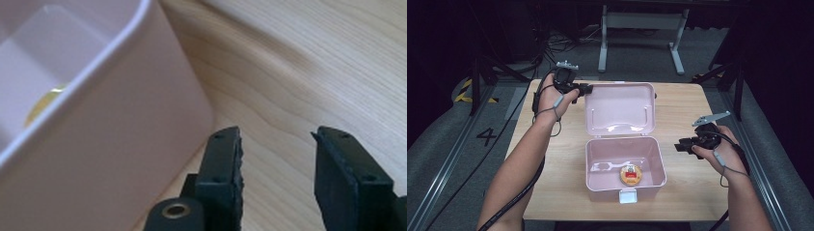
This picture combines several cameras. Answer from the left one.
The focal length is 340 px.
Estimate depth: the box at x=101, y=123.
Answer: 143mm
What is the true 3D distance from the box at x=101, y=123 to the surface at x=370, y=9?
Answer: 209mm
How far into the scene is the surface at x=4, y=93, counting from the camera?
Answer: 293mm
